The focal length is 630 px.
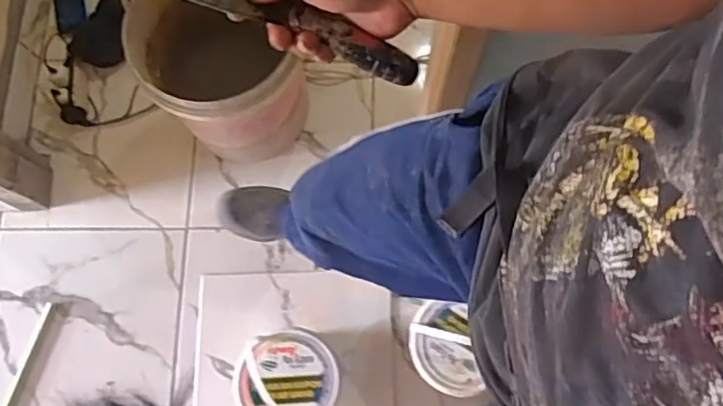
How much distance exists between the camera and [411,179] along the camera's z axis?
626 millimetres

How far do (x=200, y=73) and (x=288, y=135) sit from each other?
26.7 cm

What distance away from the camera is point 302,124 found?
1462 mm

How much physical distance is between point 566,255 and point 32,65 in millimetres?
1562

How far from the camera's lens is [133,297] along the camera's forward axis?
139.9 centimetres

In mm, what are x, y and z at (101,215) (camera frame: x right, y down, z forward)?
(-576, 27, 1443)

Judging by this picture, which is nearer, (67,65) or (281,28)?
(281,28)

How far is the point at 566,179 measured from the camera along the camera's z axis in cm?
34.8

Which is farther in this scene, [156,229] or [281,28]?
[156,229]

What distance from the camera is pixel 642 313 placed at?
0.263m

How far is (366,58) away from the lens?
0.495 m

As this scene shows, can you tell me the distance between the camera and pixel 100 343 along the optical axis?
137.0cm

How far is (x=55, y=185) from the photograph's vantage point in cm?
146.5

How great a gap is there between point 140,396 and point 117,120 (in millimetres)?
635

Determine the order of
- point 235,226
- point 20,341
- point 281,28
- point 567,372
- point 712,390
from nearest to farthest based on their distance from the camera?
point 712,390 → point 567,372 → point 281,28 → point 235,226 → point 20,341

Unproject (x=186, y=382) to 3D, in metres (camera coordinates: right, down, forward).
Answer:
(-0.358, 0.367, 1.343)

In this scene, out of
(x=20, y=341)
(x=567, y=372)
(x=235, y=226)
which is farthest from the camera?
(x=20, y=341)

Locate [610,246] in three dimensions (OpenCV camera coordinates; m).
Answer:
(0.110, 0.019, 0.278)

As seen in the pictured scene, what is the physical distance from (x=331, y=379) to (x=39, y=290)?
0.695 meters

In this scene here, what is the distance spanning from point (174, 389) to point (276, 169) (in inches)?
20.09

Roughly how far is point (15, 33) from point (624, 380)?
1.678 metres

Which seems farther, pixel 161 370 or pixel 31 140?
pixel 31 140

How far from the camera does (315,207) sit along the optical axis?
2.424 feet
